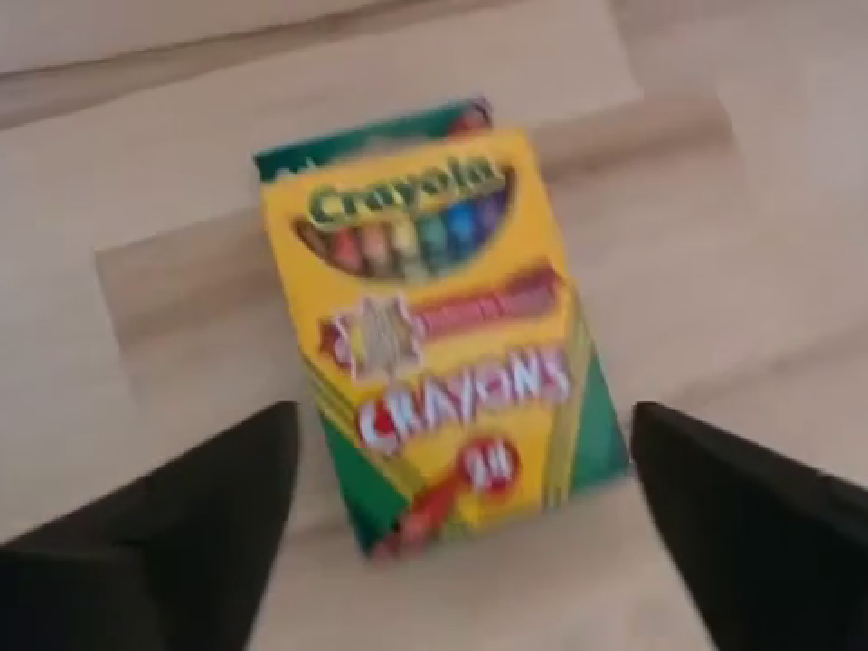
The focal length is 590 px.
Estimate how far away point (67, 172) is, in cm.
16.6
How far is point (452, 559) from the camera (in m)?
0.168
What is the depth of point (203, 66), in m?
0.174
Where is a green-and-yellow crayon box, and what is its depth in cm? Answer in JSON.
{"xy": [471, 418], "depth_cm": 14.0}
